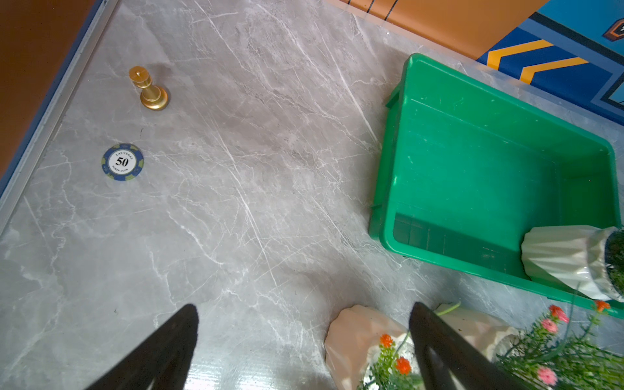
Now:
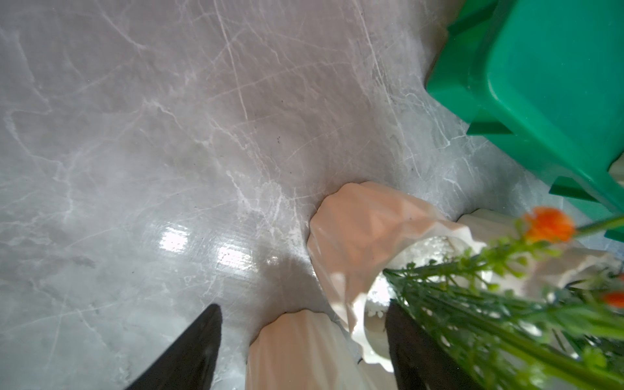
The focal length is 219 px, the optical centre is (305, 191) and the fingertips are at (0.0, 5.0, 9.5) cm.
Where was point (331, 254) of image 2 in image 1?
[339, 366]
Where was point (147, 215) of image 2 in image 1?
[222, 363]
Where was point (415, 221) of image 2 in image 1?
[379, 335]
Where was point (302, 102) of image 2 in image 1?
[305, 267]
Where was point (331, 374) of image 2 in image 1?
out of view
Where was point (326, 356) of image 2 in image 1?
out of view
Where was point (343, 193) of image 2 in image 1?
[340, 319]
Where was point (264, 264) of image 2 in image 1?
[298, 385]
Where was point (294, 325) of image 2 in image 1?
out of view
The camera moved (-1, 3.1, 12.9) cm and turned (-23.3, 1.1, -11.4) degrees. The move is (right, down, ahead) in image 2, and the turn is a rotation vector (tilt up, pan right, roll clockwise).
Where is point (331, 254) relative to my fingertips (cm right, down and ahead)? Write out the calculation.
In image 1: (339, 366)
Lens distortion: small, but non-square pixels can throw off triangulation
Depth by eye ≈ 13.3 cm
Right of the camera ≈ 1.5 cm
Down from the camera ≈ 3.6 cm
Offset = (right, down, depth) − fingertips = (1.5, 3.6, 13.3) − (0.0, 5.0, 9.5) = (1.5, -1.4, 3.8) cm
Would the fingertips close on that exact spot? no
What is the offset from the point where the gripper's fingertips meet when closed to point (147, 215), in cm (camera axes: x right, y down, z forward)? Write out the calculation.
In image 1: (222, 363)
Lens distortion: small
Without the rotation = (222, 363) rotated by (23.3, -1.1, 11.4) degrees = (213, 235)
Disparity in x = 213 − 147 = 66 px
Pixels from centre = 213 − 305 = -92 px
Depth = (focal length × move right − pixels from centre × move ahead) ÷ disparity = (219 × (-1) − (-92) × 12.9) ÷ 66 = (-219 − (-1186.8)) ÷ 66 = 967.8 ÷ 66 = 14.7 cm
Right of the camera = (x − centre x) × depth ÷ focal length = (147 − 305) × 14.7 ÷ 219 = -10.6 cm
Down from the camera = (y − centre y) × depth ÷ focal length = (215 − 191) × 14.7 ÷ 219 = 1.6 cm
Offset = (right, down, depth) − fingertips = (-10.6, 1.6, 14.7) − (0.0, 5.0, 9.5) = (-10.6, -3.4, 5.2) cm
Would the fingertips close on that exact spot? no
